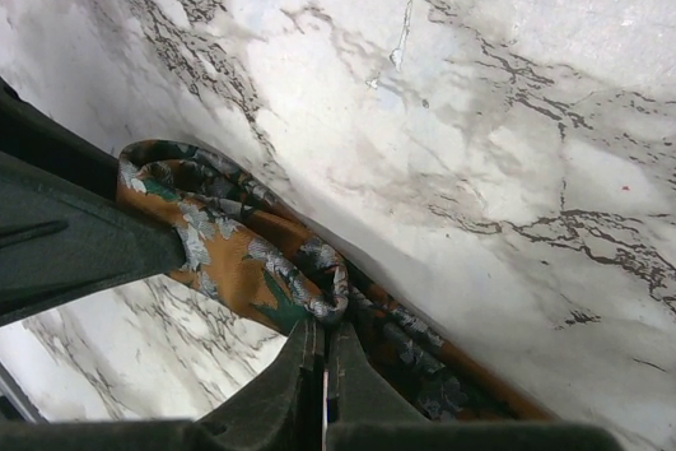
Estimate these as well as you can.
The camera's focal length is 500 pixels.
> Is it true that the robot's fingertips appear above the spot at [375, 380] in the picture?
yes
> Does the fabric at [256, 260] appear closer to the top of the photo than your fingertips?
yes
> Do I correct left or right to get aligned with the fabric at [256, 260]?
left
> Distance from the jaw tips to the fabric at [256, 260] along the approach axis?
17 mm
